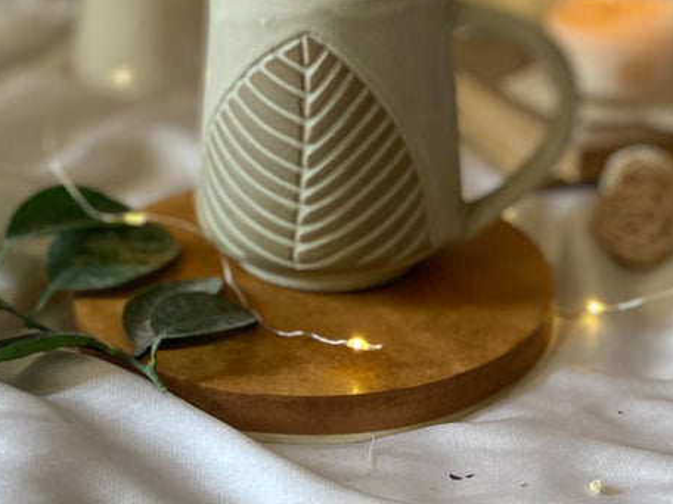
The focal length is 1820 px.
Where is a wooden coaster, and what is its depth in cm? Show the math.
Pixel: (349, 388)
Edges: (83, 330), (548, 326)
Span in the image = sqrt((548 - 83)^2 + (330 - 326)^2) = 465 px
Real span ≈ 16.5 cm
Depth = focal length * real span / span in the image = 1820 * 16.5 / 465 = 64.6 cm
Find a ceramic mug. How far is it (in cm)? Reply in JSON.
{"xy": [344, 114], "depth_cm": 64.9}
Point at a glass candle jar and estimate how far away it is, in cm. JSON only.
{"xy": [623, 12], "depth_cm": 93.5}
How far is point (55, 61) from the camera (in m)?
0.995
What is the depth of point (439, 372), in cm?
63.0
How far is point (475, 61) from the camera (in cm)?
93.7
